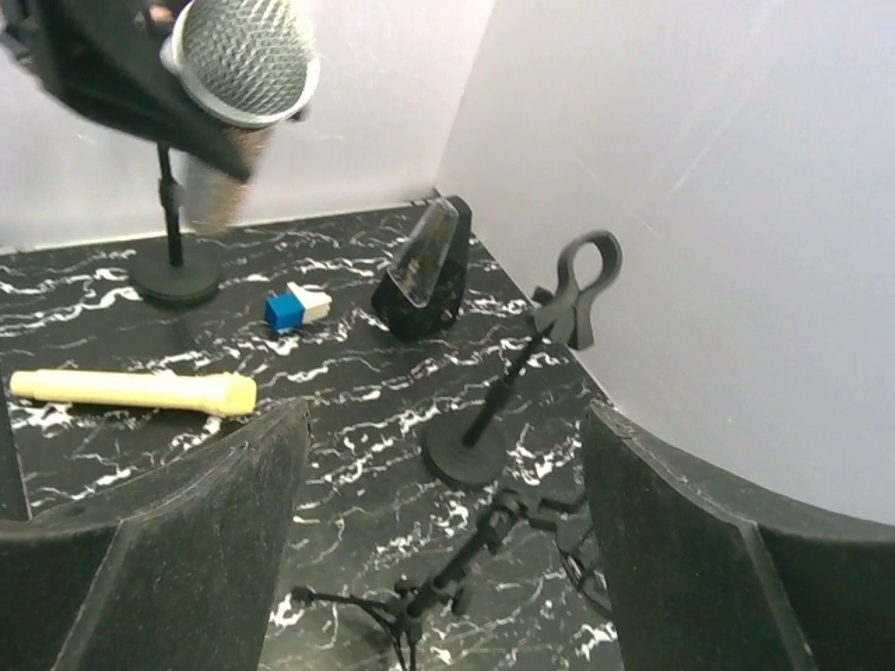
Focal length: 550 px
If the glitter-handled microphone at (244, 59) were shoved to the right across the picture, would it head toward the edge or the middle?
the middle
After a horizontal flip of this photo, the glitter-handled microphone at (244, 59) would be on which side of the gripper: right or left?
right
